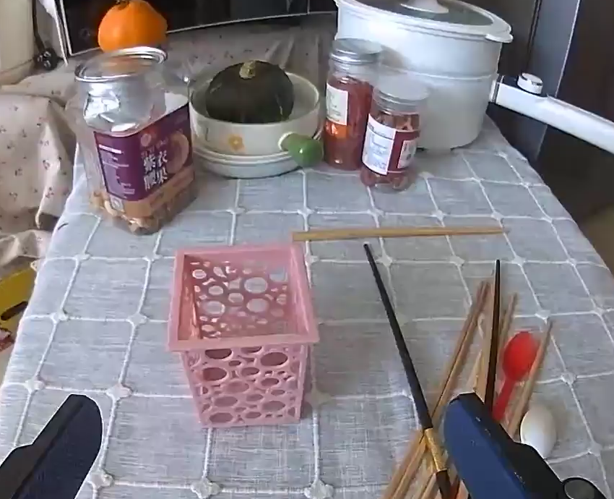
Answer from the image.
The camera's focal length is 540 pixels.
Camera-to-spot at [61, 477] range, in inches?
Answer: 2.8 inches
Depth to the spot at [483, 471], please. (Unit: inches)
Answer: 3.1 inches
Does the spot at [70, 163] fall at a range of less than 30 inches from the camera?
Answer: yes
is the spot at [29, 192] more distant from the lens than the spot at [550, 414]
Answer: yes
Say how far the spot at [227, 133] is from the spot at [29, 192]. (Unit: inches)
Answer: 14.5 inches
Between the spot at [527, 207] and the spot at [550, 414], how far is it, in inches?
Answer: 11.0 inches
